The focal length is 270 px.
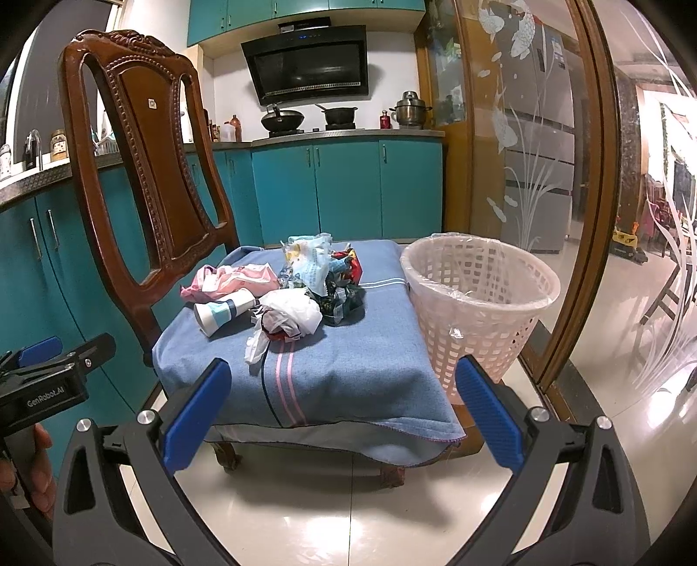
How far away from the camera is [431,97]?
5.519ft

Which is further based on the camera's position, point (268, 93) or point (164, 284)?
point (268, 93)

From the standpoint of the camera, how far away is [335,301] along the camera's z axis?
363 mm

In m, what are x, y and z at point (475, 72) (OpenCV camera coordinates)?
(0.617, -0.996, 0.860)

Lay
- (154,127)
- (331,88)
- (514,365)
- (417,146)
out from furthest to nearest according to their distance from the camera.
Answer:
(331,88) > (417,146) > (514,365) > (154,127)

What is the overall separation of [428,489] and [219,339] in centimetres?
55.4

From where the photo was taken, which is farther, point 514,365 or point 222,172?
point 222,172

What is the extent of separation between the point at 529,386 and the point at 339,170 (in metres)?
1.554

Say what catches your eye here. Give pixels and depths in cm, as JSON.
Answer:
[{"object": "light-blue printed wrapper", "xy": [312, 261], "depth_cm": 36.3}, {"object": "pink wrapper", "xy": [231, 279], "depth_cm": 40.9}, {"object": "white plastic bag", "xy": [288, 320], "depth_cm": 31.7}, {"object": "paper cup", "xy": [225, 312], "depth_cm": 35.4}, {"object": "lined white lattice bin", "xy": [475, 301], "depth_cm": 30.4}]

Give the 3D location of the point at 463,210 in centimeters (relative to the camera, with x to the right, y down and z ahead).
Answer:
(66.4, -40.4, 136.8)

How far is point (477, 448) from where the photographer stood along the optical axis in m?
0.507

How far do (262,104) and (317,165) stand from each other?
34.73 inches

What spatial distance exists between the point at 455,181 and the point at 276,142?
1150mm

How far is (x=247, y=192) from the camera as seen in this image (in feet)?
5.129

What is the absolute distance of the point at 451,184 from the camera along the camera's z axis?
152.6 centimetres

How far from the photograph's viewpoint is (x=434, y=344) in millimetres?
382

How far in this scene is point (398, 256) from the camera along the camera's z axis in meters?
0.584

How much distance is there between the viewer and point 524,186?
2.416ft
